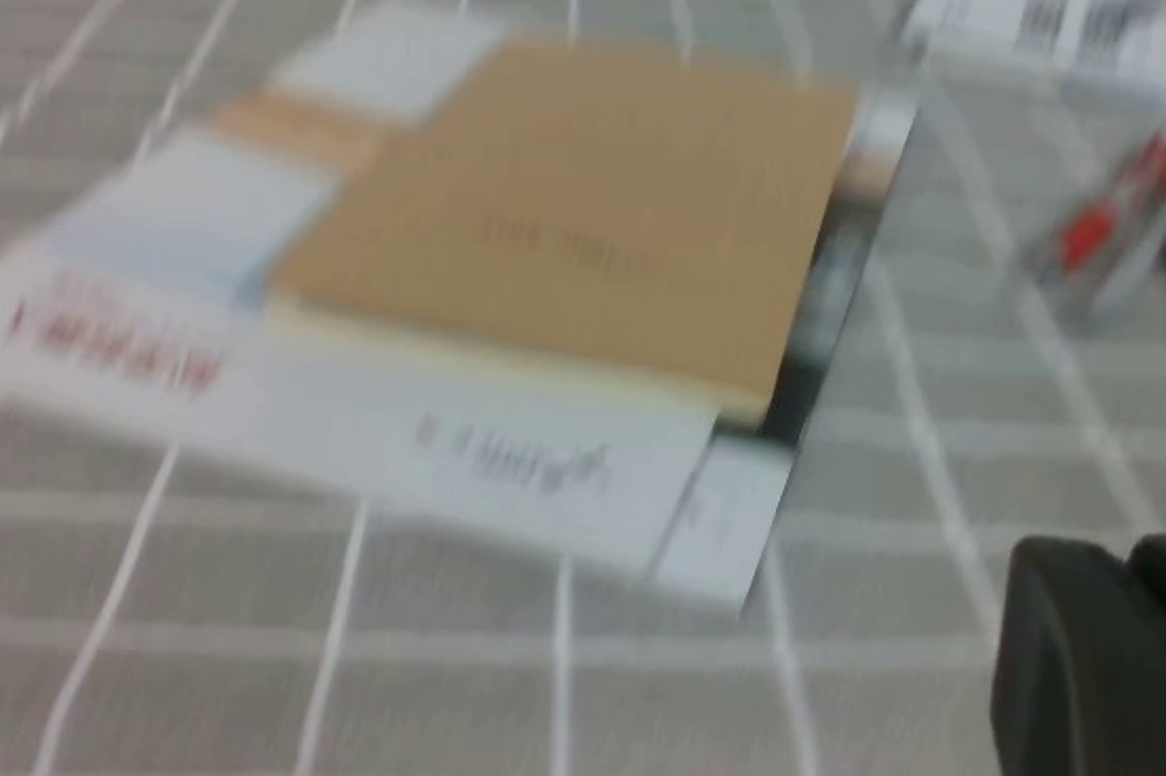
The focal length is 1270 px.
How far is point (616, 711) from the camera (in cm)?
26.4
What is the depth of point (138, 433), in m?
0.320
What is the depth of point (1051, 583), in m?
0.105
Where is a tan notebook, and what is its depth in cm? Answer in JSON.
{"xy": [574, 220], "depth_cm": 38.8}
